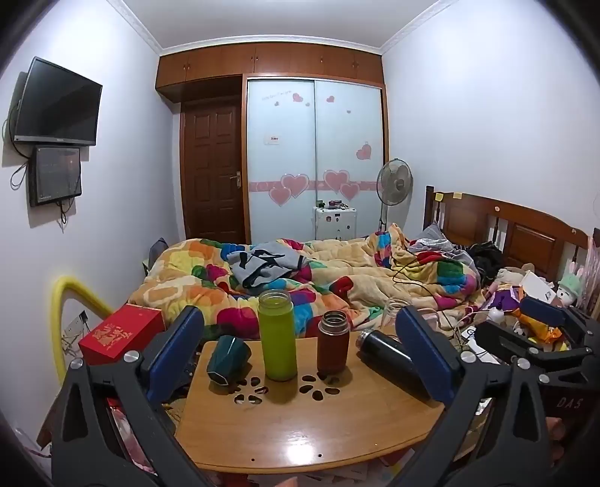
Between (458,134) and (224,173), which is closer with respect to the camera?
(458,134)

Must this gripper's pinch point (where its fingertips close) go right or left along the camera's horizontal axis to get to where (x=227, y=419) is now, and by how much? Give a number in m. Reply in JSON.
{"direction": "left", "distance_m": 0.124}

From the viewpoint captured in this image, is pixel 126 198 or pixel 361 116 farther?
pixel 361 116

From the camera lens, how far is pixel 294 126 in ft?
7.17

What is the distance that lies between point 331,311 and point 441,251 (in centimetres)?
80.4

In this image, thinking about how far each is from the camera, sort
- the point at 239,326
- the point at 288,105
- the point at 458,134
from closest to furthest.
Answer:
1. the point at 239,326
2. the point at 458,134
3. the point at 288,105

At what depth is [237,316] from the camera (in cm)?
68.5

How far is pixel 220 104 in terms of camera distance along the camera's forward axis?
98.38 inches

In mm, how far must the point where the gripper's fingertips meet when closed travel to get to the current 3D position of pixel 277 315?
244

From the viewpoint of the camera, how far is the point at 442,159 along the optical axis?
1.50 meters

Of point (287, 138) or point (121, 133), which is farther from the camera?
point (287, 138)

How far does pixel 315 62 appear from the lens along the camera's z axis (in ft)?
6.36

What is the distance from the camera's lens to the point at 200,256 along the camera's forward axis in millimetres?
1149

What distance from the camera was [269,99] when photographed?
206.6 centimetres

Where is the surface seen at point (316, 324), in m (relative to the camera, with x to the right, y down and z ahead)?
(0.051, 0.270, 0.715)

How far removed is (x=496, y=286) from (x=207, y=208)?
307.1 centimetres

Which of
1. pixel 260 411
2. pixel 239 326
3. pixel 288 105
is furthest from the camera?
pixel 288 105

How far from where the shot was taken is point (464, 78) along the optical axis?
997 mm

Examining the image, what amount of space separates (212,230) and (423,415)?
10.003 ft

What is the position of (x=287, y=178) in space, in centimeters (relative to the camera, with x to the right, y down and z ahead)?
(-13.1, -65.5, 233.0)

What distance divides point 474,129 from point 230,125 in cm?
267.0

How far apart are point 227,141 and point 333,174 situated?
1437 mm

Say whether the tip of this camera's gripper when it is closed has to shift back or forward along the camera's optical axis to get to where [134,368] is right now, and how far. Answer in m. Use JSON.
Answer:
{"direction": "back", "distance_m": 0.070}

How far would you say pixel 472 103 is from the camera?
1020 millimetres

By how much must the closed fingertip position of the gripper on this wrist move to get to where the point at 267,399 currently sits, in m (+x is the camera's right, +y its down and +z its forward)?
(-0.060, 0.254, 0.218)

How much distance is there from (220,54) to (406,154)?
88.97 inches

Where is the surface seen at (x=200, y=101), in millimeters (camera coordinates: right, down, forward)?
(-1337, -1868, 2441)
